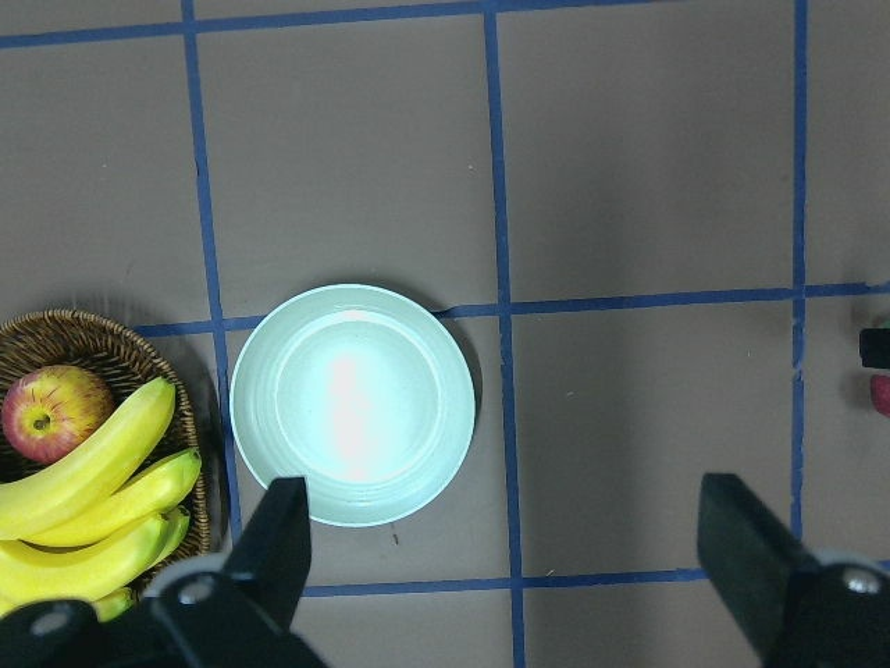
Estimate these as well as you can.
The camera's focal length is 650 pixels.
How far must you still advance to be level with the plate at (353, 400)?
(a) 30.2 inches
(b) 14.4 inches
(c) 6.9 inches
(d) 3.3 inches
b
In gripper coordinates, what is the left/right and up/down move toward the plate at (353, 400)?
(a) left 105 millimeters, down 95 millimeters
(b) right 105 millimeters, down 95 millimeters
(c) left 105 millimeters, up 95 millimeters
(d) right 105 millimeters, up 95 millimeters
a
